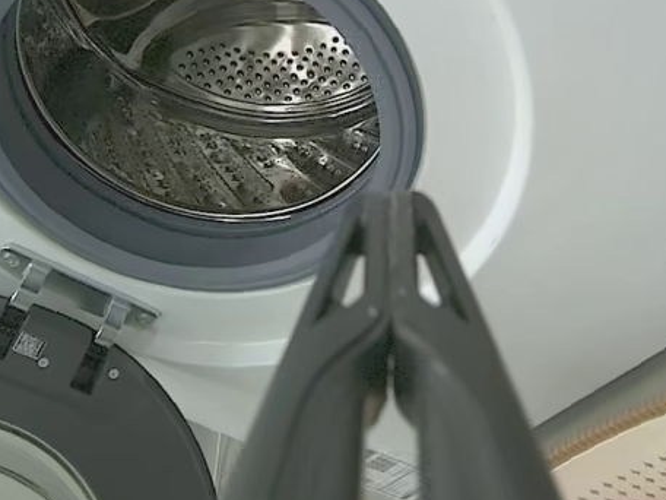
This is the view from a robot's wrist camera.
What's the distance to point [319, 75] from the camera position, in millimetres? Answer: 908 millimetres
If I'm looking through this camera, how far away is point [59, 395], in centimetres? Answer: 60.9 centimetres
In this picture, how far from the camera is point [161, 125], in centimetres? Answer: 91.9 centimetres
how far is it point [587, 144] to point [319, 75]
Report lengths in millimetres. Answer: 489 millimetres
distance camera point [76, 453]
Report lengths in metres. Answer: 0.605 metres
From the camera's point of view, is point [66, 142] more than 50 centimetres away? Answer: yes
